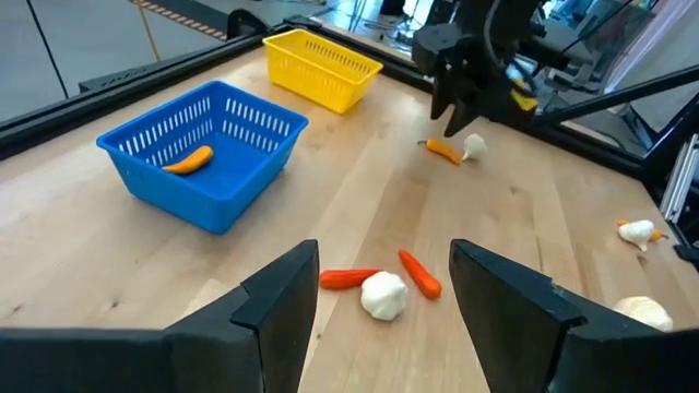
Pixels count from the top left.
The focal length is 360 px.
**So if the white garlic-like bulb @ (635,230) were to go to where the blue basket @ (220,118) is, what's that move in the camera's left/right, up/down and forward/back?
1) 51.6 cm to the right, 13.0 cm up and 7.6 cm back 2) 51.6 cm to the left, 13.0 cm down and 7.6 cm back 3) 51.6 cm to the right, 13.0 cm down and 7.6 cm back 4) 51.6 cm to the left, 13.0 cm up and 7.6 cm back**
4

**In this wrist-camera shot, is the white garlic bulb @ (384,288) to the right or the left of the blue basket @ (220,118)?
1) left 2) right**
2

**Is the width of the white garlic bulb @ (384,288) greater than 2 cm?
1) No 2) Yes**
2

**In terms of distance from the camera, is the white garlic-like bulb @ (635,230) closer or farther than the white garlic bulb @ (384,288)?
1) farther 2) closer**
1

